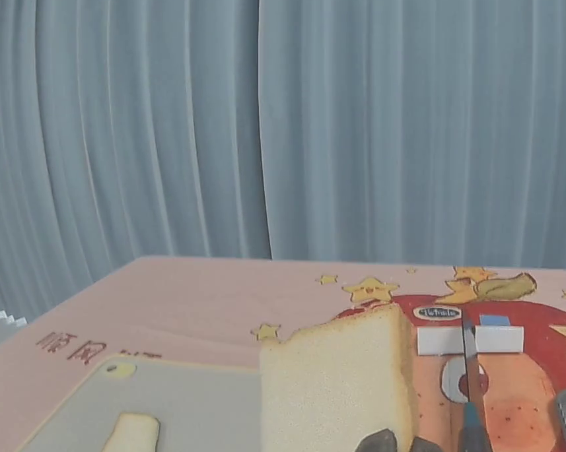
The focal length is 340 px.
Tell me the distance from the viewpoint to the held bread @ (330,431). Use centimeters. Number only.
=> 9.0
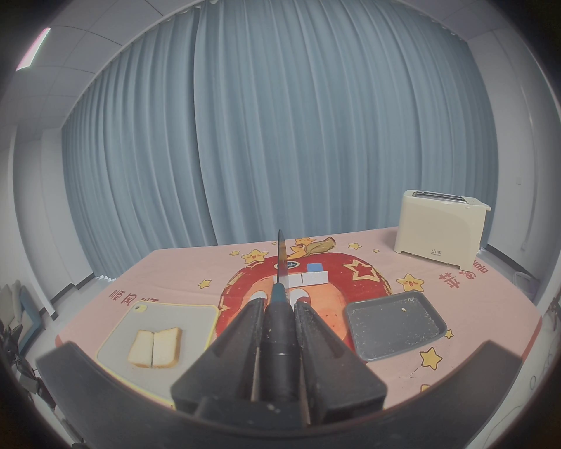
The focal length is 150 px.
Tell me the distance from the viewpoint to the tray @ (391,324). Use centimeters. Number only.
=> 17.9
